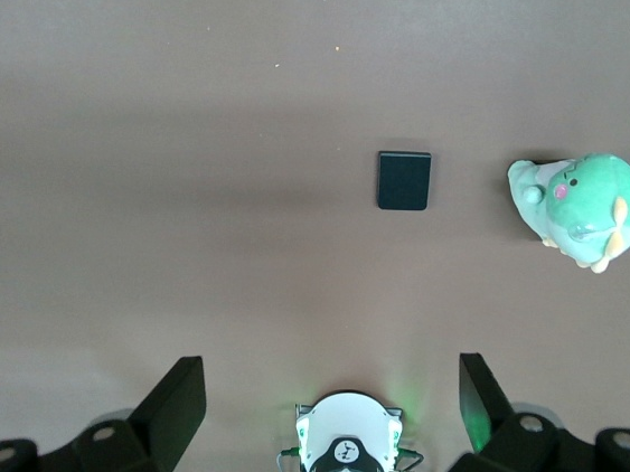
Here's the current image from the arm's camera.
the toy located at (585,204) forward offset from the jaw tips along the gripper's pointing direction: 29.5 centimeters.
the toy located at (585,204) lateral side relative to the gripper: Right.
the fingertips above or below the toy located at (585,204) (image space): Below.
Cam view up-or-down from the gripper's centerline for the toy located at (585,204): Up.
